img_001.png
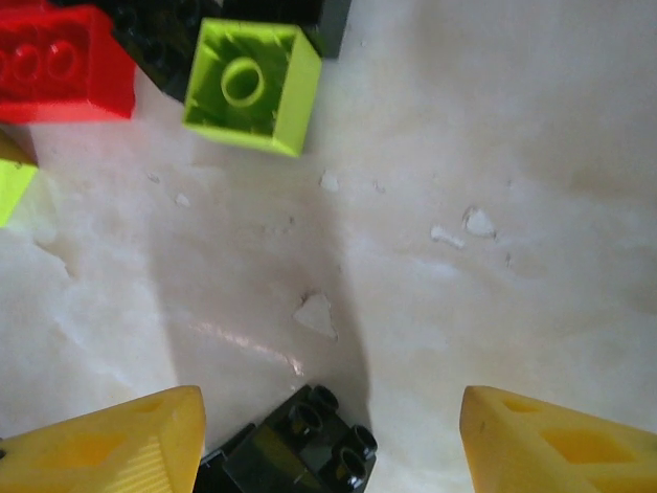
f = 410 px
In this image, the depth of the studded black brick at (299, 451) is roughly 104 millimeters.
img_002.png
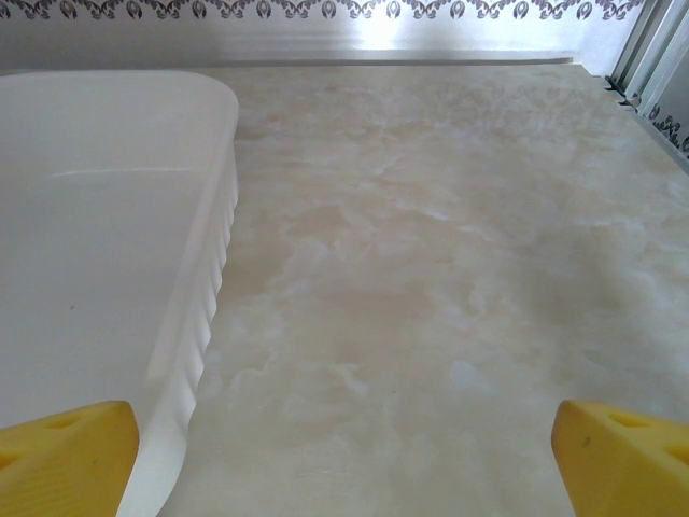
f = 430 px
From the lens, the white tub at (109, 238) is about 237 millimeters away.
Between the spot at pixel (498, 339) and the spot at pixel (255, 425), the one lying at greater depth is the spot at pixel (498, 339).
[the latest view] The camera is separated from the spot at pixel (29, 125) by 243 millimeters.
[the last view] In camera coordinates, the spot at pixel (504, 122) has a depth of 334 millimeters.
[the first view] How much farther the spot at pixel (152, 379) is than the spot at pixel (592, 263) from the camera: 41 millimeters.
